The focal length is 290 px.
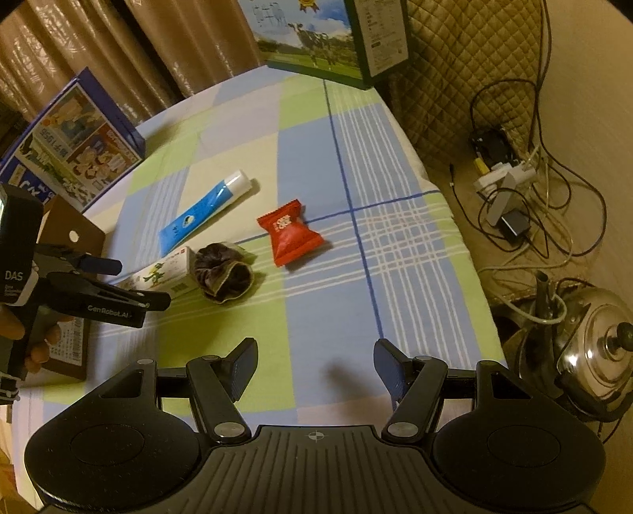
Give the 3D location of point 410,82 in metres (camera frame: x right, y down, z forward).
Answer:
(0.194, -0.394, 0.496)

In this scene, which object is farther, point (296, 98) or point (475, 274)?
point (296, 98)

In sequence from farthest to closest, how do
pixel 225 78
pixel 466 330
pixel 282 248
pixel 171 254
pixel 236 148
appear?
pixel 225 78, pixel 236 148, pixel 171 254, pixel 282 248, pixel 466 330

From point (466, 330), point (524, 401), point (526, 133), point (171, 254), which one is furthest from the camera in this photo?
point (526, 133)

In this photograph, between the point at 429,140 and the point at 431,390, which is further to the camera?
the point at 429,140

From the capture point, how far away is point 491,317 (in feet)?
0.680

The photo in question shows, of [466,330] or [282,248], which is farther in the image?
[282,248]

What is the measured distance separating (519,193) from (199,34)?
1481mm

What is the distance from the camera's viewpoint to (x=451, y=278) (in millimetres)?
231

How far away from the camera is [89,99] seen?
0.315 m

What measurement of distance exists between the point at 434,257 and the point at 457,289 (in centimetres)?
3.5

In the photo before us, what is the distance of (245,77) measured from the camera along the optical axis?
512 mm

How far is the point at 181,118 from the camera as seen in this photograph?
504mm

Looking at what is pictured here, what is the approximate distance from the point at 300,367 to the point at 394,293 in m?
0.099

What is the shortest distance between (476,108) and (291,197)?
0.566m

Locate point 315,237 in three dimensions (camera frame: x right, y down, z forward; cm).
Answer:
(-0.1, -3.2, 26.7)

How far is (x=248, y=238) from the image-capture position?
310 millimetres

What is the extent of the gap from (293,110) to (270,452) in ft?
1.478

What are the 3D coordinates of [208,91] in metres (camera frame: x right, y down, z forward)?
(-0.238, -0.401, 0.534)

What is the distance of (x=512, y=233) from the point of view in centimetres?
50.9

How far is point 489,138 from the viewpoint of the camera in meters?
0.596

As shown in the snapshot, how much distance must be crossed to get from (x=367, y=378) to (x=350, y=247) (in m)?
0.119

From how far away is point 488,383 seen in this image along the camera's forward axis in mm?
70
